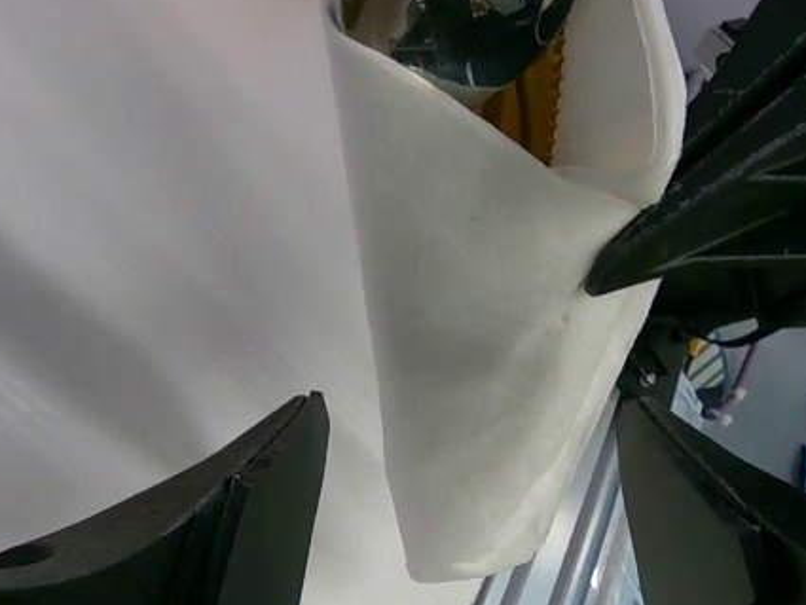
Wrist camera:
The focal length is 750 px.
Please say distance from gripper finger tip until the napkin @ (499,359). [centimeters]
1.4 centimeters
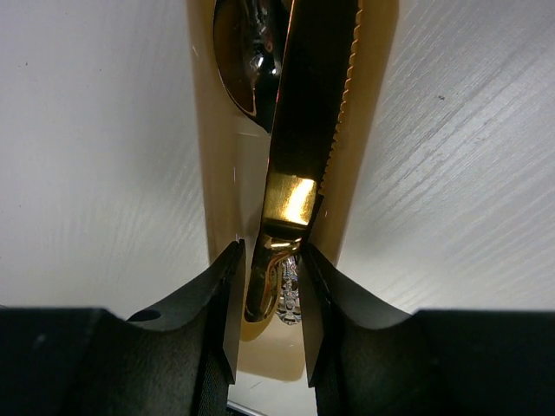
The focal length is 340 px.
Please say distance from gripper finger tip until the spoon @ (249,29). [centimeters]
8.8 centimeters
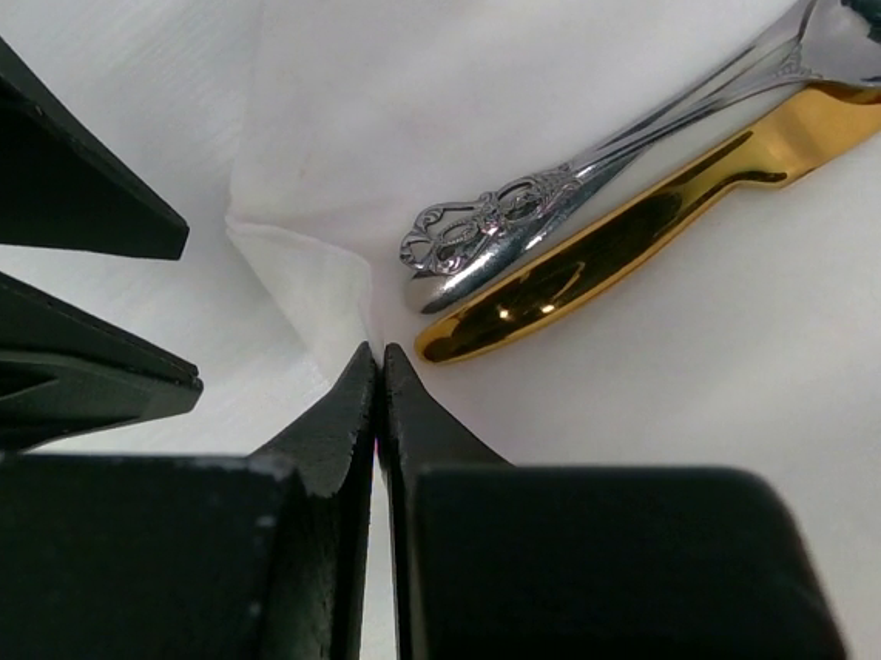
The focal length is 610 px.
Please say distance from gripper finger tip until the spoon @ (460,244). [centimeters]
4.5 centimeters
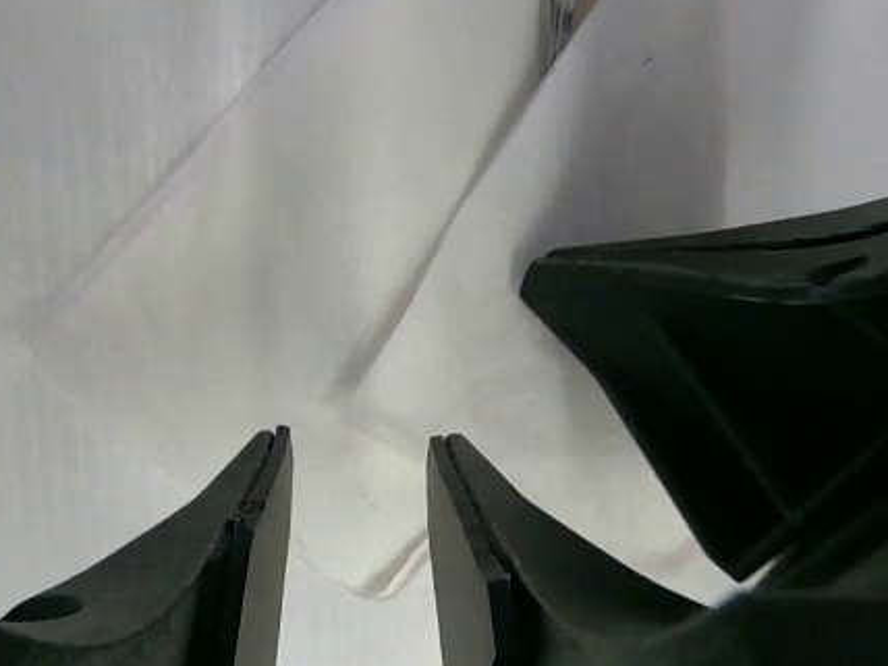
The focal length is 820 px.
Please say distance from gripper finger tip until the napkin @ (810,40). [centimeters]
16.6 centimeters
